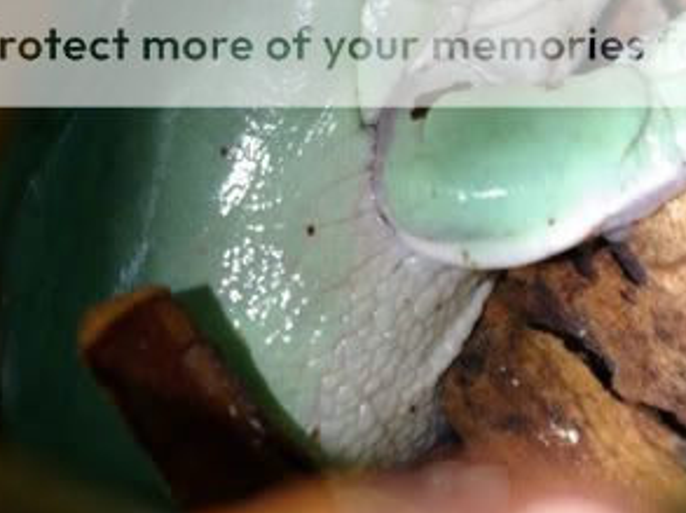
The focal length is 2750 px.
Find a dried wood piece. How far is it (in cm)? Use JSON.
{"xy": [183, 401], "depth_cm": 25.1}
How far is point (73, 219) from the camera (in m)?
0.272
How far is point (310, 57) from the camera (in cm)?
26.5
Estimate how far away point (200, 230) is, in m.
0.265
